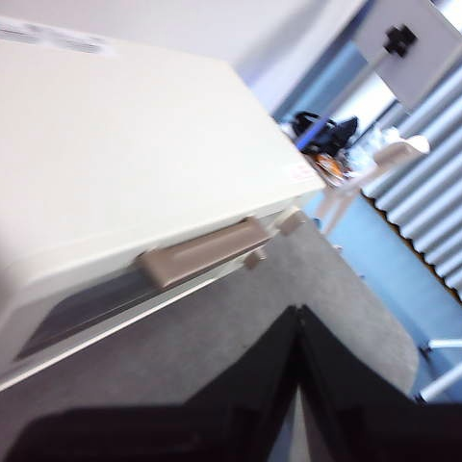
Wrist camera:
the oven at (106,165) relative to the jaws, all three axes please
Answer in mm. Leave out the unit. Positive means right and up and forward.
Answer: -125, +12, +178
